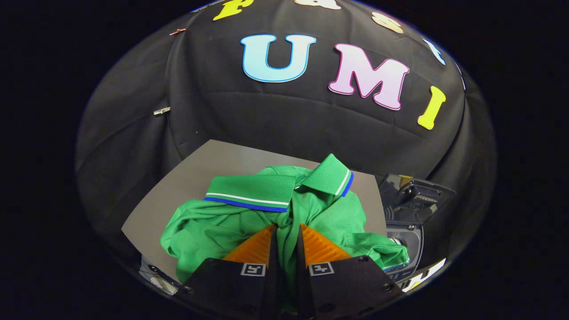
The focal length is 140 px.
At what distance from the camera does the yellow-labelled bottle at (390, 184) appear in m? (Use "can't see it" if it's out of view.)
can't see it
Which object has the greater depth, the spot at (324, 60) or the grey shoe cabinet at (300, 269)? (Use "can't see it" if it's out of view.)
can't see it
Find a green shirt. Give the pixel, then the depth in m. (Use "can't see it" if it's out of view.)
(222, 222), 0.14 metres
